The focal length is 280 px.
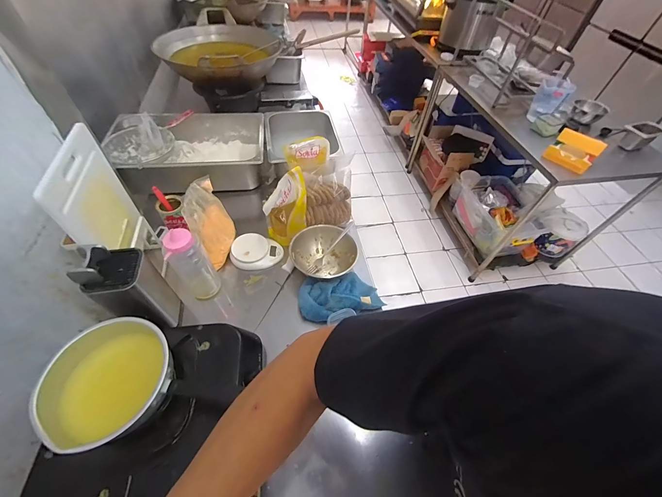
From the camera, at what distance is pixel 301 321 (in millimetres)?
767

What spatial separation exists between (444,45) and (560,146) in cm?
130.9

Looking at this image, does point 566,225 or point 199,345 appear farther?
point 566,225

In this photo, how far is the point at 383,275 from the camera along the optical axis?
1.857m

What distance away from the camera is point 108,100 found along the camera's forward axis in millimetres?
1148

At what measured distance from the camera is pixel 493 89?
166.7 cm

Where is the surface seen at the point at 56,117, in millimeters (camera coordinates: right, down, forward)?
(-635, -303, 654)

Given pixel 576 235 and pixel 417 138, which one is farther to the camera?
pixel 417 138

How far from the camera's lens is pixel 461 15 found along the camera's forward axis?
192.8 cm

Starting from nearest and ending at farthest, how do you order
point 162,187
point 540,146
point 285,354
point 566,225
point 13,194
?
point 285,354 < point 13,194 < point 162,187 < point 540,146 < point 566,225

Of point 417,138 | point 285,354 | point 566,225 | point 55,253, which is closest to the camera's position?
point 285,354

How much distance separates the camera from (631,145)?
4.466 ft

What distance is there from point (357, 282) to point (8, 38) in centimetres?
90.6

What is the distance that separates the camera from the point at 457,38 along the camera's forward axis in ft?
6.765

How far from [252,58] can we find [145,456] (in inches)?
58.21

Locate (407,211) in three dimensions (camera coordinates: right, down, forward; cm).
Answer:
(63.1, -30.1, 231.8)

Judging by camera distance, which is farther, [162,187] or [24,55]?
[162,187]

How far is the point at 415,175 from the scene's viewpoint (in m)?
2.585

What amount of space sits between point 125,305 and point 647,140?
82.76 inches

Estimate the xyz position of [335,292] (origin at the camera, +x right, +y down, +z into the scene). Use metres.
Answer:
(0.011, 0.122, 0.777)

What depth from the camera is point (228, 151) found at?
1.165 m

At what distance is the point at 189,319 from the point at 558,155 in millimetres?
1662

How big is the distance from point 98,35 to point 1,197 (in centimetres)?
109.9
